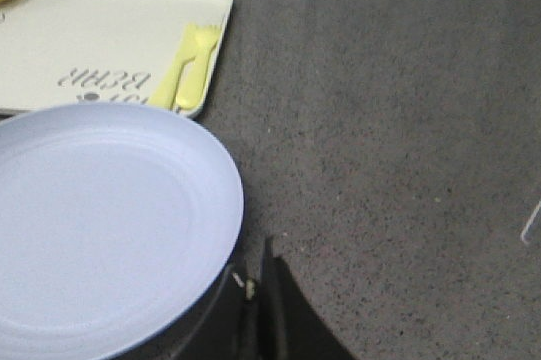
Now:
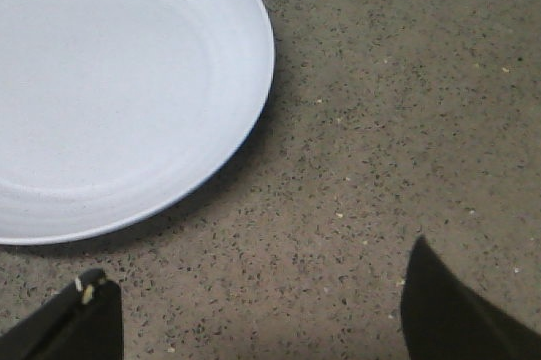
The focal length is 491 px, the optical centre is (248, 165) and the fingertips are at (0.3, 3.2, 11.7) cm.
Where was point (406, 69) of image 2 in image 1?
[355, 203]
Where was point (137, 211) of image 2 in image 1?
[129, 340]
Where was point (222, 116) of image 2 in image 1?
[202, 252]
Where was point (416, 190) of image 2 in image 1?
[373, 306]
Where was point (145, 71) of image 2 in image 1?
[136, 220]
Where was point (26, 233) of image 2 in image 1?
out of view
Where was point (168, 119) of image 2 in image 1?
[156, 258]
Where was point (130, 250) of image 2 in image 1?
out of view
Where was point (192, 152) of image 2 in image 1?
[177, 285]
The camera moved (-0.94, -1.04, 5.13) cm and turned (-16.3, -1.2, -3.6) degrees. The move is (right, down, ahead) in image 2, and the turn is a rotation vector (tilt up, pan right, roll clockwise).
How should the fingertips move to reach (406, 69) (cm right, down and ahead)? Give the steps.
Match in image 1: (355, 203)
Lens distortion: small
With the camera's turn undone = (355, 203) rotated by (16.3, 1.2, 3.6) degrees = (370, 69)
Disparity in x = 370 - 406 = -36 px
Pixels from centre = 370 - 248 = 122 px
Depth = (focal length × move right - pixels from centre × move ahead) / disparity = (491 × (-0.94) - 122 × 5.13) / (-36) = (-461.54 - 625.86) / (-36) = -1087.4 / (-36) = 30.2 cm
Right of the camera = (x - centre x) × depth / focal length = (406 - 248) × 30.2 / 491 = 9.7 cm
Down from the camera = (y - centre y) × depth / focal length = (69 - 165) × 30.2 / 491 = -5.9 cm
From the fingertips = (right, down, depth) - fingertips = (9.7, -5.9, 30.2) - (0.3, 3.2, 11.7) = (9.4, -9.1, 18.5) cm
Is that point where the fingertips would close? no
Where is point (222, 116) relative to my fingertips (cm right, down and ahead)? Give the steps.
Match in image 1: (202, 252)
Lens distortion: small
With the camera's turn undone = (202, 252) rotated by (16.3, 1.2, 3.6) degrees = (212, 109)
Disparity in x = 212 - 222 = -10 px
Pixels from centre = 212 - 248 = -36 px
Depth = (focal length × move right - pixels from centre × move ahead) / disparity = (491 × (-0.94) - (-36) × 5.13) / (-10) = (-461.54 - (-184.68)) / (-10) = -276.86 / (-10) = 27.7 cm
Right of the camera = (x - centre x) × depth / focal length = (222 - 248) × 27.7 / 491 = -1.5 cm
Down from the camera = (y - centre y) × depth / focal length = (116 - 165) × 27.7 / 491 = -2.8 cm
From the fingertips = (right, down, depth) - fingertips = (-1.5, -2.8, 27.7) - (0.3, 3.2, 11.7) = (-1.8, -6.0, 16.0) cm
Is that point where the fingertips would close? no
